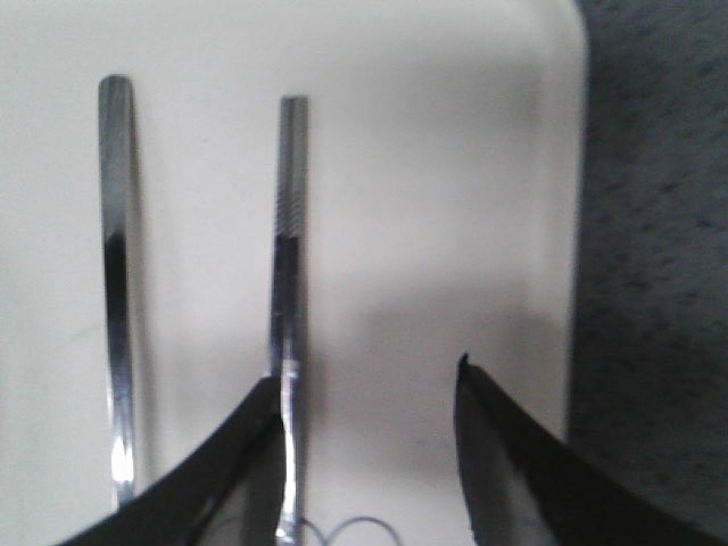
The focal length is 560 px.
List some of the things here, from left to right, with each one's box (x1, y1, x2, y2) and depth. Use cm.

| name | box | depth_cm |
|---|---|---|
| white plastic tray | [0, 0, 585, 546] | 16.3 |
| metal rod | [99, 75, 134, 507] | 16.9 |
| metal rod | [268, 97, 308, 546] | 16.3 |

